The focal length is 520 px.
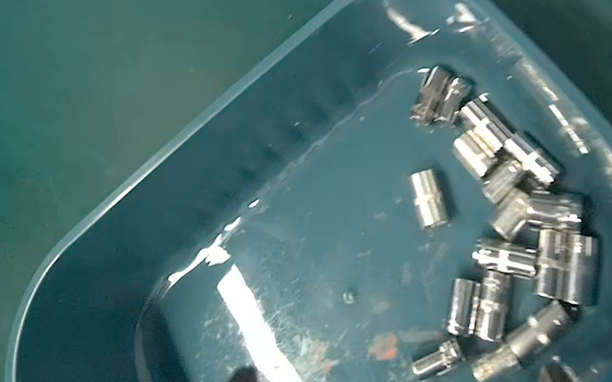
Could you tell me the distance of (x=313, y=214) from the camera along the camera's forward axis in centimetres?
26.9

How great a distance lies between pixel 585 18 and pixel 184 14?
23.8cm

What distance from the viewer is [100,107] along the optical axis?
1.133ft

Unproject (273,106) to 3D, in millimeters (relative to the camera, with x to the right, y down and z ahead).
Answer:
(-14, -37, 242)

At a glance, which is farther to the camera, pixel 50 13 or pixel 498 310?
pixel 50 13

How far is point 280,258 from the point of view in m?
0.272

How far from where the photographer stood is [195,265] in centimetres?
29.0

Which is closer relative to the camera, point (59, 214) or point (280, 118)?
point (280, 118)

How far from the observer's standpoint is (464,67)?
0.243m

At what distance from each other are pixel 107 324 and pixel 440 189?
0.172 metres

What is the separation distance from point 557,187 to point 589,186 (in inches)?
0.53

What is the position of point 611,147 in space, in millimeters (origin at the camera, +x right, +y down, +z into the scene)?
(101, -13, 158)

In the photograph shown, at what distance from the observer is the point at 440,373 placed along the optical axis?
0.744 feet

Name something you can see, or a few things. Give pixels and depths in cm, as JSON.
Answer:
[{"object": "lone socket", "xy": [430, 199], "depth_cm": 23.8}]

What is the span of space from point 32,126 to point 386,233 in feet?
0.818

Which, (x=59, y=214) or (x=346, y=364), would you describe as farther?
(x=59, y=214)

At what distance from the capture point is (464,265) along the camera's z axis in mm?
233

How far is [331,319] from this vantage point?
10.03 inches
